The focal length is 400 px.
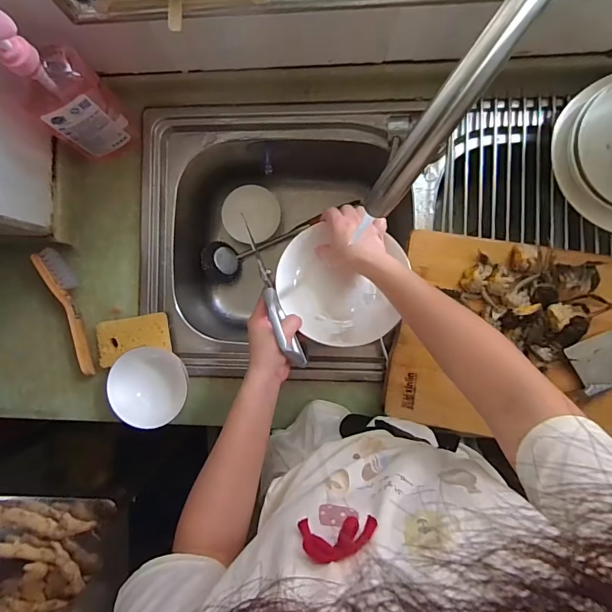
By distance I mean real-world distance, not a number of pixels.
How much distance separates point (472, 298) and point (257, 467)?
1.211ft

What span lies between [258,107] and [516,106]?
390mm

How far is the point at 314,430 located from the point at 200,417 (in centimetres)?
19.6

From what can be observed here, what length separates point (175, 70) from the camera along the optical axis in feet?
1.844

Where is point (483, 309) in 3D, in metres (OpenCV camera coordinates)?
(0.245, 0.004, 0.576)

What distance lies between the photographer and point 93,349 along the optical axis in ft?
2.013

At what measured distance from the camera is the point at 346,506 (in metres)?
0.328

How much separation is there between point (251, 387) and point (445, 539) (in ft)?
0.825

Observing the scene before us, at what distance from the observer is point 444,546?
11.17 inches

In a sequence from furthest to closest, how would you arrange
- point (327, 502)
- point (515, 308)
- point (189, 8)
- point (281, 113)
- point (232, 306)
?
point (232, 306) → point (281, 113) → point (515, 308) → point (189, 8) → point (327, 502)

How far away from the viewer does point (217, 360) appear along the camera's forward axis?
0.660 metres

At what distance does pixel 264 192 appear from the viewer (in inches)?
29.84

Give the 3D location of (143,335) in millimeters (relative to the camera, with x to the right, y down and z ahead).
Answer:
(-255, 46, 609)

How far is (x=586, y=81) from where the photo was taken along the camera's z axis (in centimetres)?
57.0

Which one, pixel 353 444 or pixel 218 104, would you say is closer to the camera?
pixel 353 444

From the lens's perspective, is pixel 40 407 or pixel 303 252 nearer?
pixel 303 252

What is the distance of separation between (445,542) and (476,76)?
0.994 feet

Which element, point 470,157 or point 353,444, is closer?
point 353,444

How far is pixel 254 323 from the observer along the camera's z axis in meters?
0.504

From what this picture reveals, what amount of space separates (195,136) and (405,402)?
52.9cm

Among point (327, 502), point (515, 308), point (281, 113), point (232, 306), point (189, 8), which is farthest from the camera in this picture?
point (232, 306)

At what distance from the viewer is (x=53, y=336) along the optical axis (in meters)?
0.650

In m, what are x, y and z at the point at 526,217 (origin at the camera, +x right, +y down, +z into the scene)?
(0.321, -0.132, 0.604)
